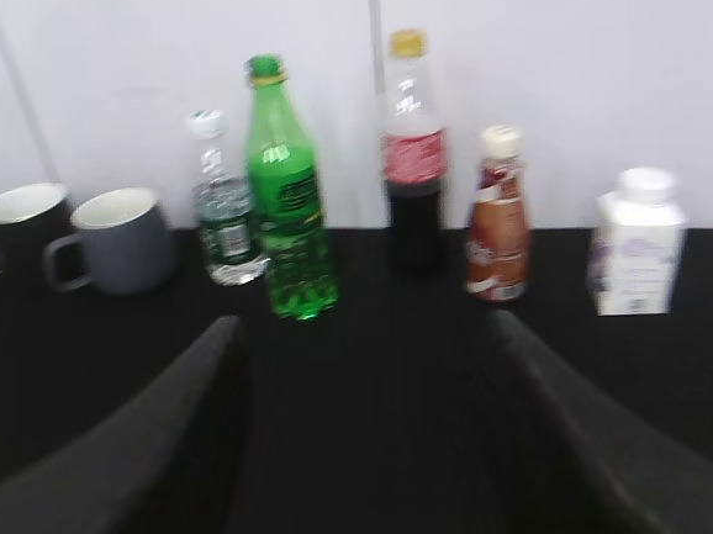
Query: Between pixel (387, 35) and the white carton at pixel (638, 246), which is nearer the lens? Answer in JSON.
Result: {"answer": "white carton at pixel (638, 246)"}
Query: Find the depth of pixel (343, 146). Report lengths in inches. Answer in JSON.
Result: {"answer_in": 24.7}
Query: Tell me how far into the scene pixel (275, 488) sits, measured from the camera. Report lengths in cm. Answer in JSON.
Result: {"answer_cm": 40.0}
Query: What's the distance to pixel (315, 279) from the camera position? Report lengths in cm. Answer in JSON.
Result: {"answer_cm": 52.7}
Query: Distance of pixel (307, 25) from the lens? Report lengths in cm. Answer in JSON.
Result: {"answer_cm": 55.9}
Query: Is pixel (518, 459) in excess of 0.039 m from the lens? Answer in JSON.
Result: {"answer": true}
